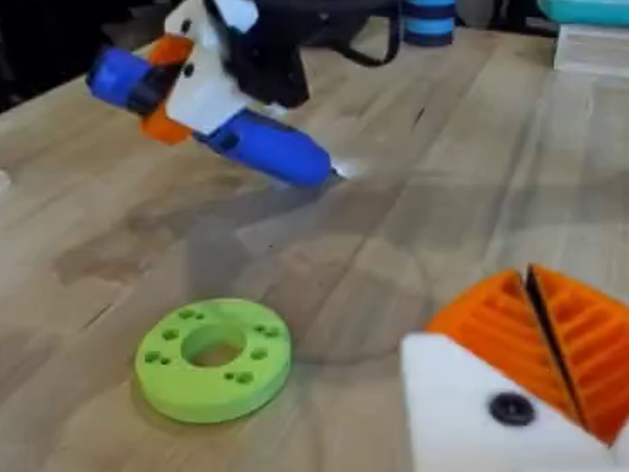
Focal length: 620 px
Query: How far are the surface at [126, 392] and the surface at [118, 63] from each other?
Options: 23 mm | 48 mm | 100 mm | 208 mm
Result: 208 mm
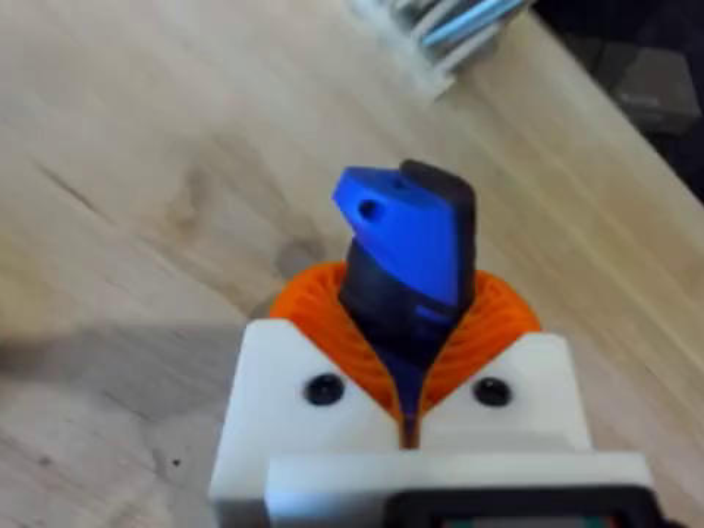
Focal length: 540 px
Query: How far are the surface at [697, 28] and the surface at [123, 223] from each other?
Options: 4085 mm | 2640 mm
Result: 2640 mm
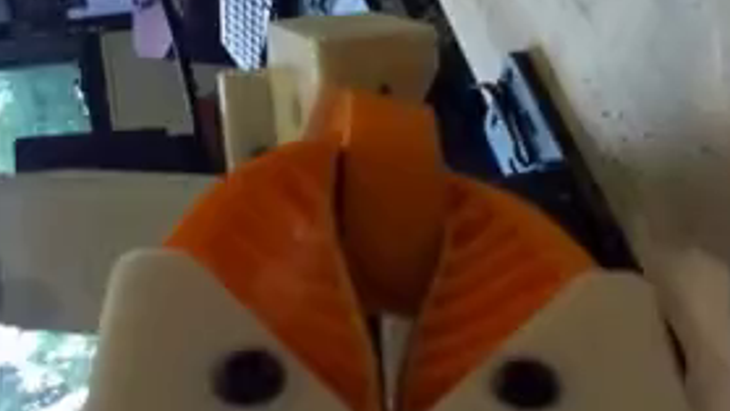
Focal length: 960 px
Query: How far are the surface at [712, 250] and the surface at [22, 74] from each other?
Options: 807 mm | 1277 mm | 3199 mm | 2021 mm
Result: 3199 mm
